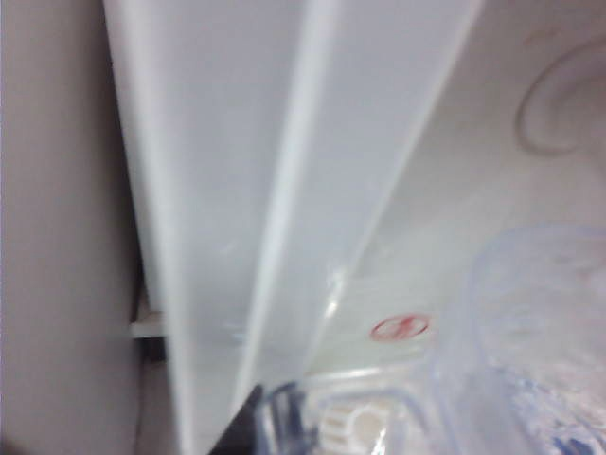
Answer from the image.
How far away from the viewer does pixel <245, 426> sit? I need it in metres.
I'd estimate 0.081 metres.
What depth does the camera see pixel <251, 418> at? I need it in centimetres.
Approximately 8.3 centimetres.
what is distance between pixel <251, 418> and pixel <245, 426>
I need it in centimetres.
Somewhere around 0.2 centimetres.
